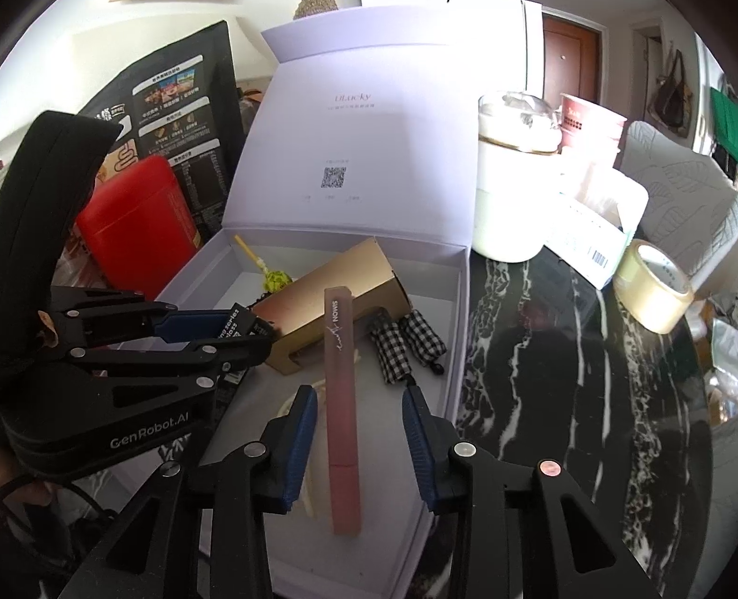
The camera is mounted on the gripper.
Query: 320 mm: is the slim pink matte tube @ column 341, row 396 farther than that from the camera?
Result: No
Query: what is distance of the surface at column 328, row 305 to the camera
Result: Roughly 151 mm
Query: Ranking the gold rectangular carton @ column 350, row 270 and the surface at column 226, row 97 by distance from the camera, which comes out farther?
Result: The surface at column 226, row 97
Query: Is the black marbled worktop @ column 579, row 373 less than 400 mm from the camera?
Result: Yes
